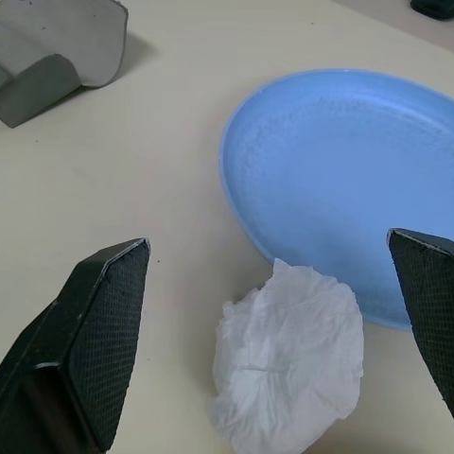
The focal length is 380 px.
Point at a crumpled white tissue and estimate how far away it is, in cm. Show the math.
Position in the image: (287, 363)
Endpoints: (216, 352), (363, 366)
Size in pixels = √((363 - 216)² + (366 - 352)²) = 148 px
True size ≈ 5.1 cm
Depth = focal length · true size / size in pixels = 380 · 5.1 / 148 = 13.1 cm
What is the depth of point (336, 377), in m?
0.126
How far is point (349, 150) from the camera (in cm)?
25.2
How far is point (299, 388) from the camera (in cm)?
12.5
